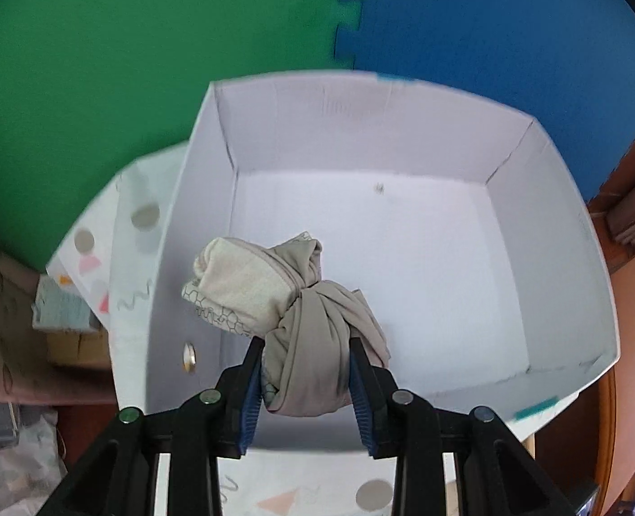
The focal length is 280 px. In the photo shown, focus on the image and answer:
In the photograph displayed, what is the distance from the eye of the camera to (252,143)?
22.5 cm

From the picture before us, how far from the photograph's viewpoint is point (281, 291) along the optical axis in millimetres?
119

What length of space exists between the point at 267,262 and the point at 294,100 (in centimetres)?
14.1

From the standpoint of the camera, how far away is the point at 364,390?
3.24 inches

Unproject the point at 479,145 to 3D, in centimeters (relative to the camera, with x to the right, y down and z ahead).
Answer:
(16.0, -11.1, 22.4)

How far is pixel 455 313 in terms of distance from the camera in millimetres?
217

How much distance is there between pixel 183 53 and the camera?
0.20 m

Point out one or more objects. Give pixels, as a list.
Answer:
- white box [549, 247]

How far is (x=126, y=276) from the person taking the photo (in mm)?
212

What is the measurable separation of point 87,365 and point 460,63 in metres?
0.82

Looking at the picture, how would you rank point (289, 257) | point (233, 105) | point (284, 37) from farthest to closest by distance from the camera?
point (284, 37)
point (233, 105)
point (289, 257)

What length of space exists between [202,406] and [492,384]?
0.24 m

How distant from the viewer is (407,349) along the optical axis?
0.674 ft

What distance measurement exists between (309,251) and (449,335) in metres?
0.15

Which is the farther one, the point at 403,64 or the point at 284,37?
the point at 403,64

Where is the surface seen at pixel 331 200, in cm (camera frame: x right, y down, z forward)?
(1.3, -5.3, 25.1)

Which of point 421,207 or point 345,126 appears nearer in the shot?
point 345,126

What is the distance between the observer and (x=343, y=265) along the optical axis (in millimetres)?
228
